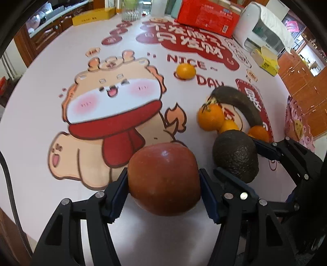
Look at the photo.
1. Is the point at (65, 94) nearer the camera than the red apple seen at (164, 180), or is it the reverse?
red apple seen at (164, 180)
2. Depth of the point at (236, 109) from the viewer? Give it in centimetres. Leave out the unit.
21.6
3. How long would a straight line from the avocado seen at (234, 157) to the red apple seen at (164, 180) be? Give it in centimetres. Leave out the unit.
7.9
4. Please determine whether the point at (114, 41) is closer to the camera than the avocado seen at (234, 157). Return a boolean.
false
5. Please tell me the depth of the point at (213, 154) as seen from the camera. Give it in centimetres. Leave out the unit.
13.2
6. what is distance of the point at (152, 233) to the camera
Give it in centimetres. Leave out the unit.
12.3
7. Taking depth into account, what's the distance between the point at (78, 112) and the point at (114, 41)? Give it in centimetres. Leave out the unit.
22.2
